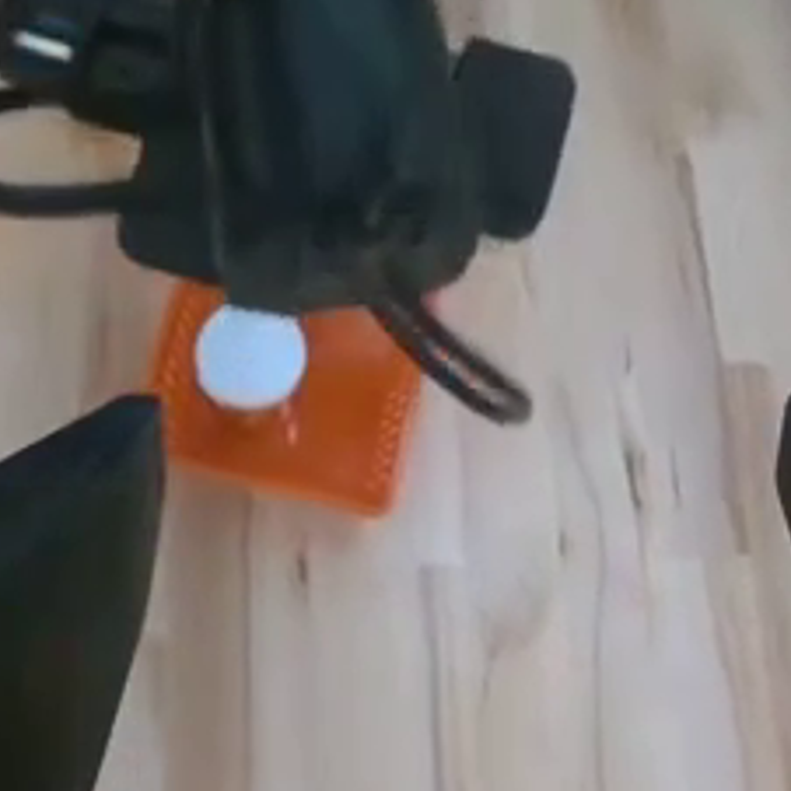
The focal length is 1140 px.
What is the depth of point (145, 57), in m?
0.36
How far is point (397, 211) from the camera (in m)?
0.23
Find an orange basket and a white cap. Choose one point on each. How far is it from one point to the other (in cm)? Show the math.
Orange basket: pixel (313, 449), depth ~ 52.1 cm
White cap: pixel (250, 355), depth ~ 46.8 cm
Offset across the image ~ 5.4 cm
Depth offset = 52.1 - 46.8 = 5.3 cm
Total distance = sqrt(offset across the image**2 + depth offset**2) = sqrt(5.4**2 + 5.3**2) = 7.6 cm
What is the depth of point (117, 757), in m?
0.47
